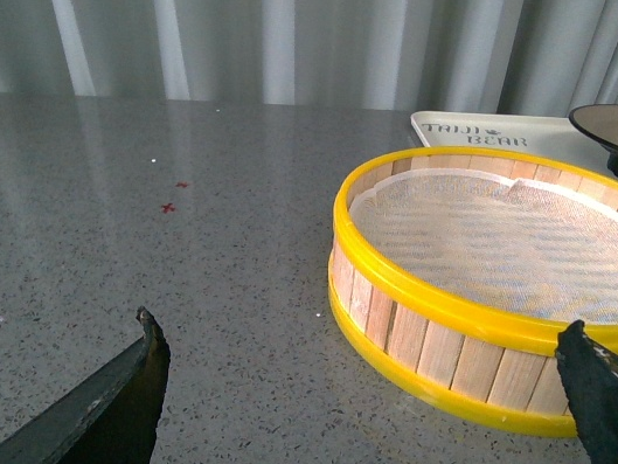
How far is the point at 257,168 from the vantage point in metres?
0.497

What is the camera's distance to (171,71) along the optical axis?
0.691 metres

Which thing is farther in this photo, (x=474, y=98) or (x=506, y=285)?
(x=474, y=98)

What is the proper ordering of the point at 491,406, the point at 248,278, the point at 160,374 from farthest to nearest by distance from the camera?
1. the point at 248,278
2. the point at 491,406
3. the point at 160,374

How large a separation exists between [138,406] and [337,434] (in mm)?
161

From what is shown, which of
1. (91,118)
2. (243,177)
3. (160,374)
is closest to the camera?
(160,374)

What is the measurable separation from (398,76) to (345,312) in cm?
50.2

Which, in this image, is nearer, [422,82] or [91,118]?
[91,118]

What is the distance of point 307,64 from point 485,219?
0.430 metres

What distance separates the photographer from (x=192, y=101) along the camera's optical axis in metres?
0.714

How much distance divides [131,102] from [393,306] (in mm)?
604

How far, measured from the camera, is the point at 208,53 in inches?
27.00

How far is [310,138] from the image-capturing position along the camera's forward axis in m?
0.588

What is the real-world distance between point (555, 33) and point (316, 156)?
404 mm

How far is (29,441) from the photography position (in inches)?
2.59

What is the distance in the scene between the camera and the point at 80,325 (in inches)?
11.10

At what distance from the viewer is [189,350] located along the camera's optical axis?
26.8cm

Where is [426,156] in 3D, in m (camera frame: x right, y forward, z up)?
(0.093, 0.369, 0.060)

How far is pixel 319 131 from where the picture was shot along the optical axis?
61.7 centimetres

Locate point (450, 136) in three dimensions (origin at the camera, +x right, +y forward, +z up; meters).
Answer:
(0.193, 0.636, 0.130)

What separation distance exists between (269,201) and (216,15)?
37.4 centimetres

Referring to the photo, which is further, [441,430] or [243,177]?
[243,177]

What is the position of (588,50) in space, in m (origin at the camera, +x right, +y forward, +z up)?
(0.394, 0.654, 0.255)
